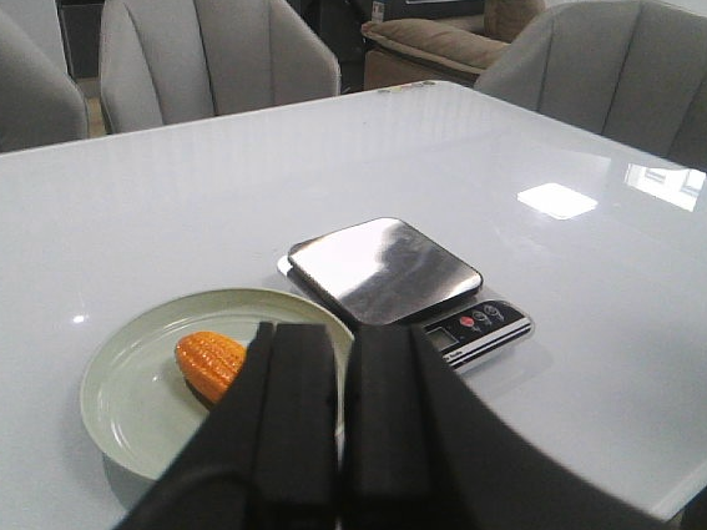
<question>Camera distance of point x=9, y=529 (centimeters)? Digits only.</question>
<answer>36.3</answer>
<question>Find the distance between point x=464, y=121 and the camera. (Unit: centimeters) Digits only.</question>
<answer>99.7</answer>
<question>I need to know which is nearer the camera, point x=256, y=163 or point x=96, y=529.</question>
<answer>point x=96, y=529</answer>
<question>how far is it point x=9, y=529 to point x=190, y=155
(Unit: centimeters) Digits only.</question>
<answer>55.7</answer>
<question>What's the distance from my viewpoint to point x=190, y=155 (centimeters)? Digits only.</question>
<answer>83.0</answer>
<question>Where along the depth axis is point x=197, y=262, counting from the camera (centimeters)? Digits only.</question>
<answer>60.8</answer>
